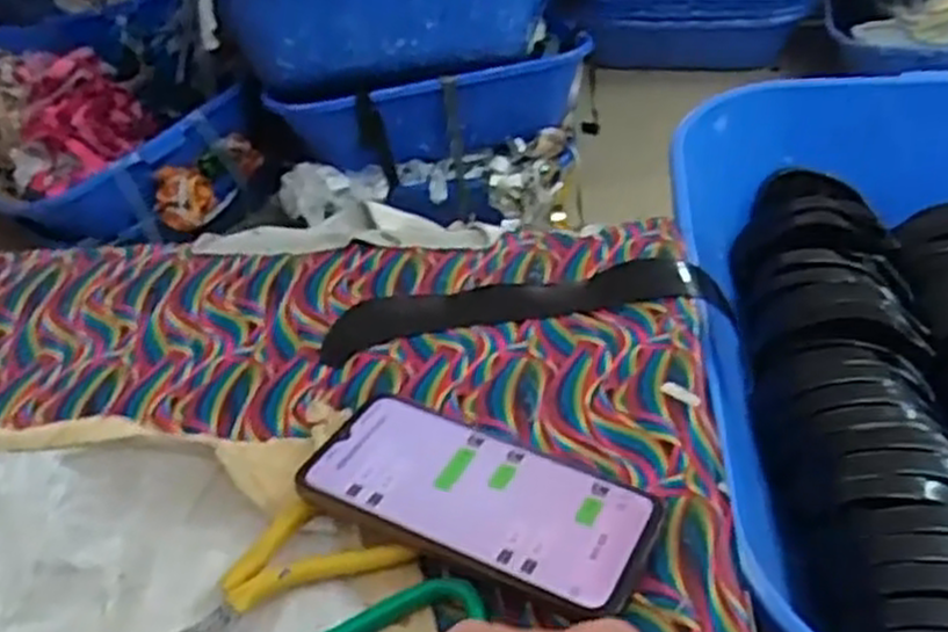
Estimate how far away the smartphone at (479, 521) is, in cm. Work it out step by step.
Edge pixels: (329, 439), (640, 570)
Physical span across the view ≈ 15.6 cm
Apparent span = √((640 - 329)² + (570 - 439)²) = 337 px
Focal length ≈ 900 px
Depth = focal length · physical span / apparent span = 900 · 15.6 / 337 = 41.7 cm
